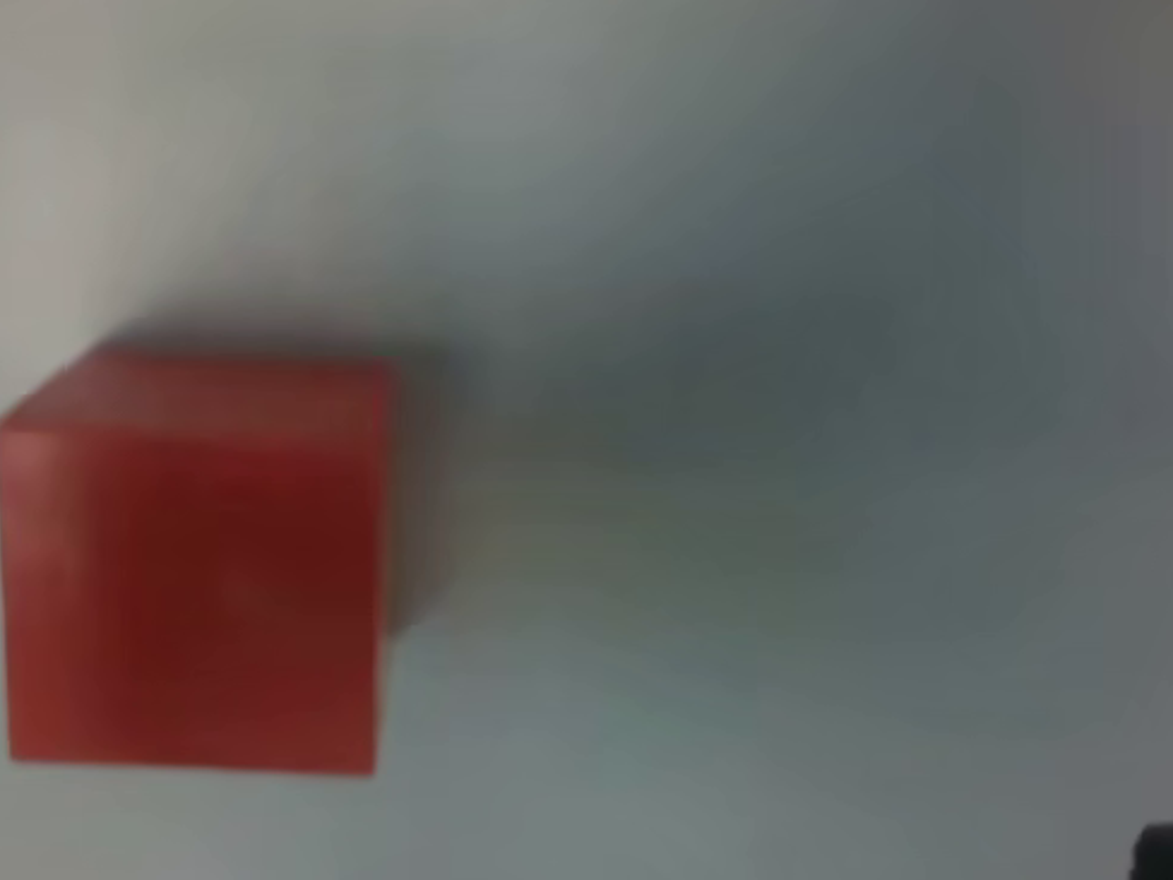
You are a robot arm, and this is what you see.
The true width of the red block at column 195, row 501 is 1.5 inches.
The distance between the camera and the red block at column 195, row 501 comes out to 5.6 inches.
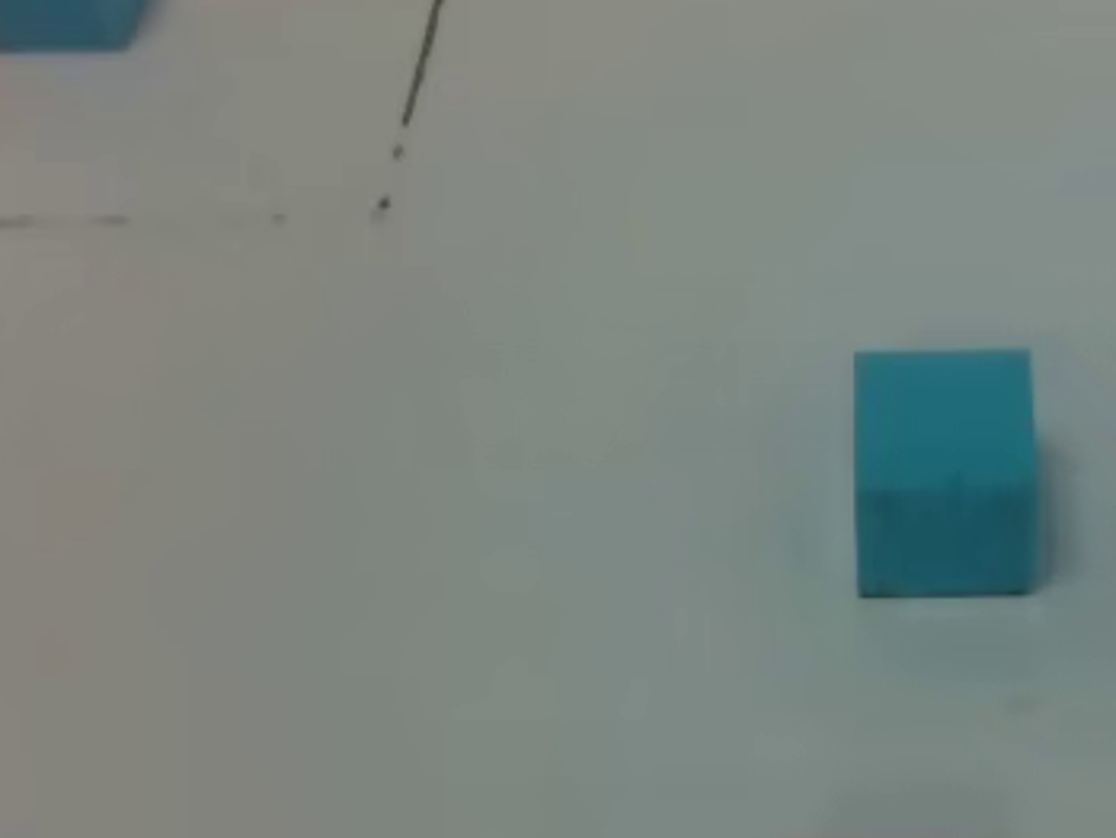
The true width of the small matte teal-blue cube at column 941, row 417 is 1.4 inches.
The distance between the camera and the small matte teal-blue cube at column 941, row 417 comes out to 15.9 inches.
